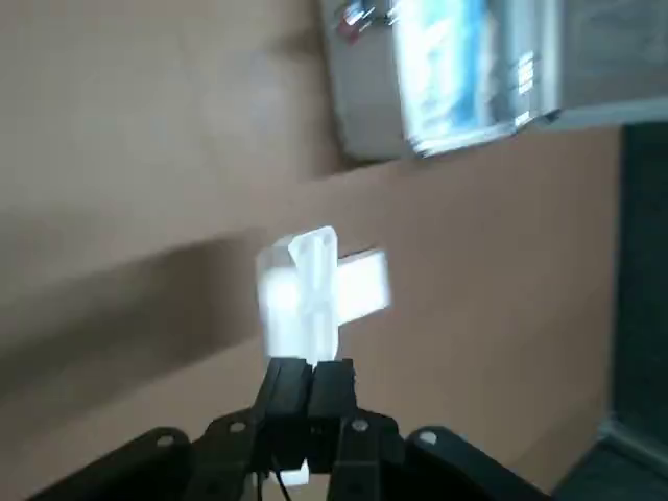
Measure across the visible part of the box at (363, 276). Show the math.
Real span ≈ 7.5 cm
Opposite edges: (363, 252), (363, 316)
Span in pixels = 316 - 252 = 64 px
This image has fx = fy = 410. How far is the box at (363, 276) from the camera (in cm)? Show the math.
Distance from the camera = focal length · real span / span in pixels = 410 · 7.5 / 64 = 48.0 cm
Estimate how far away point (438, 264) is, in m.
0.56
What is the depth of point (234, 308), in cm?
41.0
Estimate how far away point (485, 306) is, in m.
0.62
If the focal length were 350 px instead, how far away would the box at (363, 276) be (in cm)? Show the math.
Distance from the camera = focal length · real span / span in pixels = 350 · 7.5 / 64 = 41.0 cm
